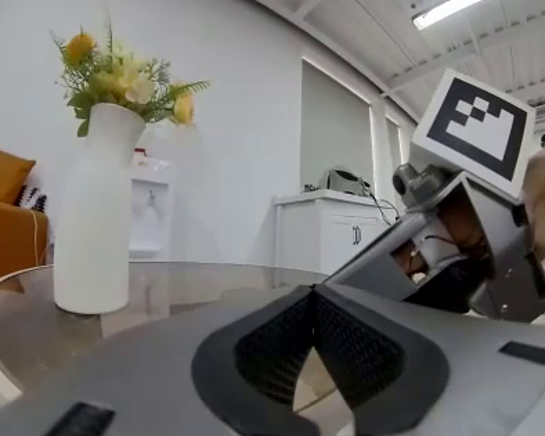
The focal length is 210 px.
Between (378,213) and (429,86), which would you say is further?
(429,86)

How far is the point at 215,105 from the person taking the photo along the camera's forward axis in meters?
1.390

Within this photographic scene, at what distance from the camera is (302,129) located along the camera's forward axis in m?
1.943

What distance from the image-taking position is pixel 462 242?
0.086 meters

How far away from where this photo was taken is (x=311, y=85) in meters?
2.065

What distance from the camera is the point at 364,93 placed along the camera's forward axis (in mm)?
2572

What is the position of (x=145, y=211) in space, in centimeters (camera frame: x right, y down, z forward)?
(-57.7, -1.6, 91.4)

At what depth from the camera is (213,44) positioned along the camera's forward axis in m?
1.358

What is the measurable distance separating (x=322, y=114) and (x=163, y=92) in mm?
2252

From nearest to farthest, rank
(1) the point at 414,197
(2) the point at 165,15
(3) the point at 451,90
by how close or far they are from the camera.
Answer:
(3) the point at 451,90, (1) the point at 414,197, (2) the point at 165,15

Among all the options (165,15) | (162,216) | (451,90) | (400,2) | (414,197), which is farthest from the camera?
(400,2)

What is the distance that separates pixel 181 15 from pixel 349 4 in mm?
1789

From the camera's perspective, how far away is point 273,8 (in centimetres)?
152.3

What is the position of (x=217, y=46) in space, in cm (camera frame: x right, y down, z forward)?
(-51.2, -137.6, 137.5)

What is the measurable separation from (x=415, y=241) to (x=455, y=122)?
69 millimetres

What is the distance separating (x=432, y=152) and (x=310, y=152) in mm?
2021

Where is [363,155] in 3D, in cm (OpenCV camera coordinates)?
(120.2, -81.7, 252.0)

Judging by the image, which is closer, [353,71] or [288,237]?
[288,237]

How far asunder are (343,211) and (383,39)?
2492mm

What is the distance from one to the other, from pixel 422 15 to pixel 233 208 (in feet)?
8.391

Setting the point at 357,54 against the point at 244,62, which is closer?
the point at 244,62

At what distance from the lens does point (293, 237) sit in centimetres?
143.0

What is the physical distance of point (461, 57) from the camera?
5.111 feet
